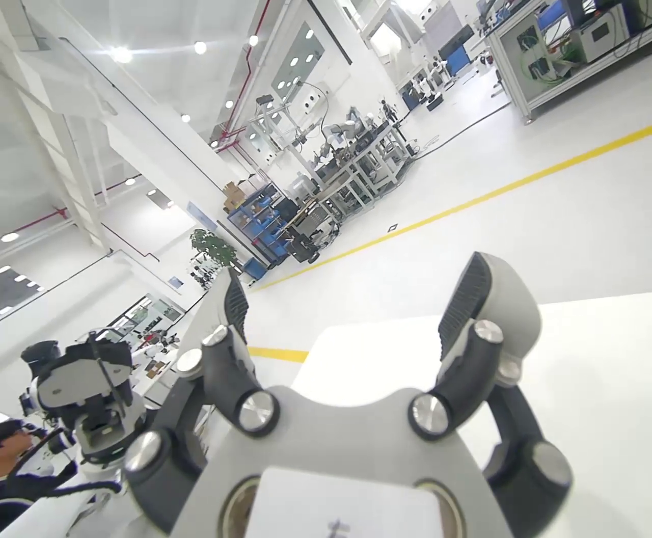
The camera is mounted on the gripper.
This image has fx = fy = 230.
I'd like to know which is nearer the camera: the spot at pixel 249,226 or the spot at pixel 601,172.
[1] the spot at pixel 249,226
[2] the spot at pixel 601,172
[2]
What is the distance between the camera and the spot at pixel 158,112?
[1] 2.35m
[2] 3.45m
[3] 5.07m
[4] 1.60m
[3]
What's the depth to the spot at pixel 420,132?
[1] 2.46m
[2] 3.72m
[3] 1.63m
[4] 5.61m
[4]
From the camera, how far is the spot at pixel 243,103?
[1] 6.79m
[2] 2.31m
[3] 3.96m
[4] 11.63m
[1]
